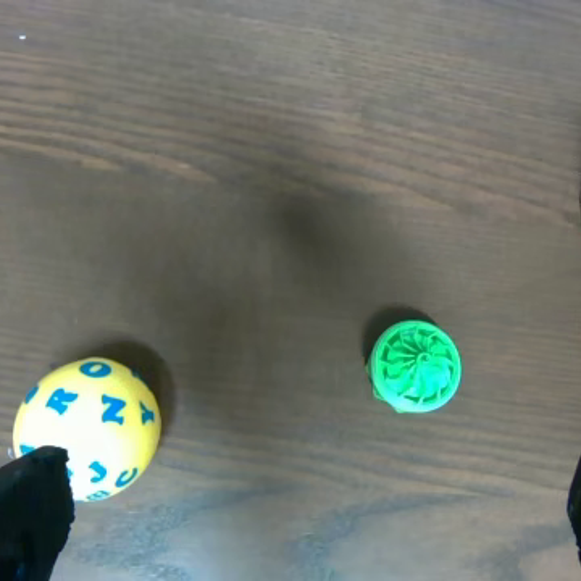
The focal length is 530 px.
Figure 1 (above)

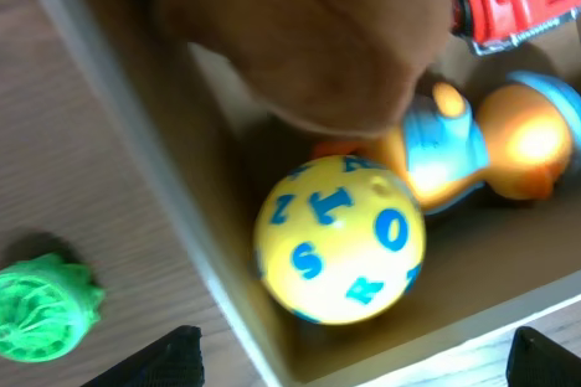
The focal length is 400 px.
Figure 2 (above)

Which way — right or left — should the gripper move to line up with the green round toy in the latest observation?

Left

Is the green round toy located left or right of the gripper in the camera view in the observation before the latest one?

Right

